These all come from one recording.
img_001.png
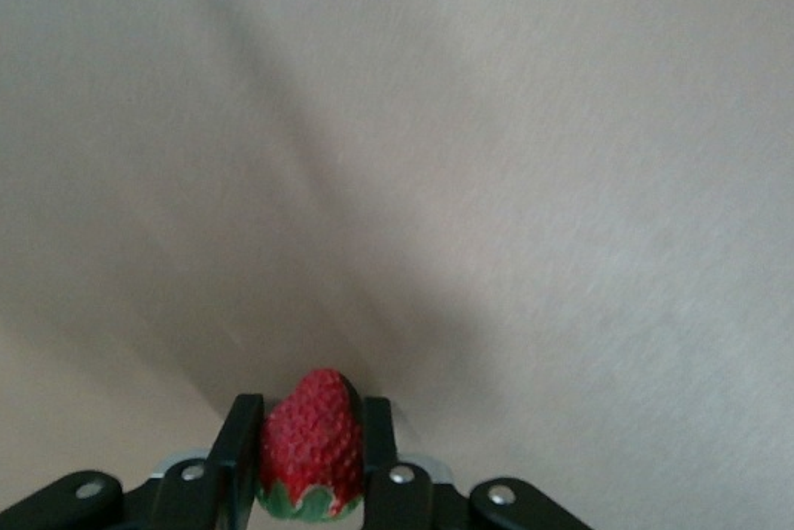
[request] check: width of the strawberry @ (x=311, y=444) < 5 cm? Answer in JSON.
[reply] {"result": true}
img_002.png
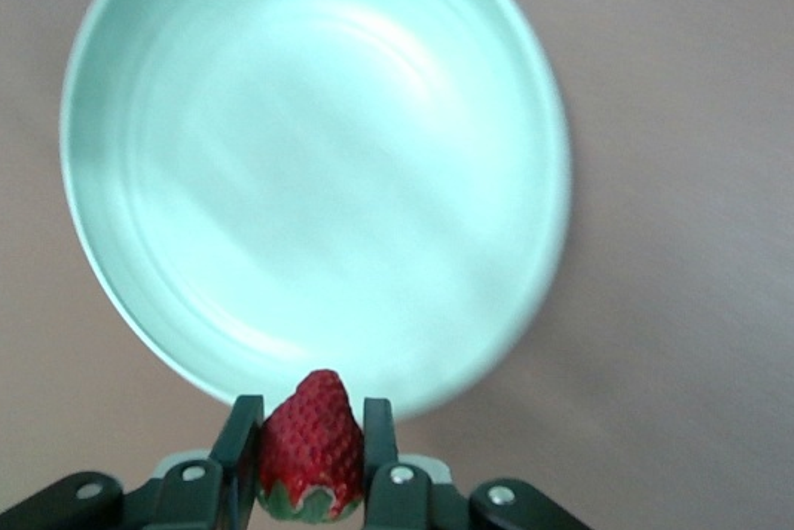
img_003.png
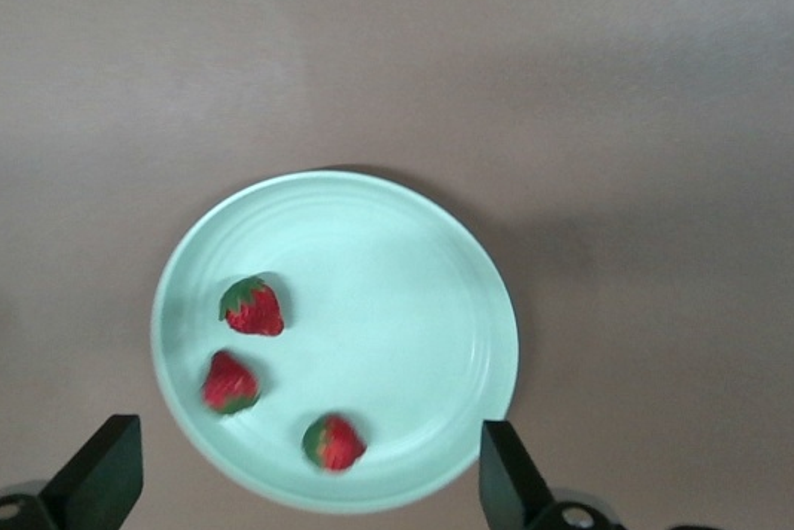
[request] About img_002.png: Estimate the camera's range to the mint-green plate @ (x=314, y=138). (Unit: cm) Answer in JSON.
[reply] {"result_cm": 22.9}
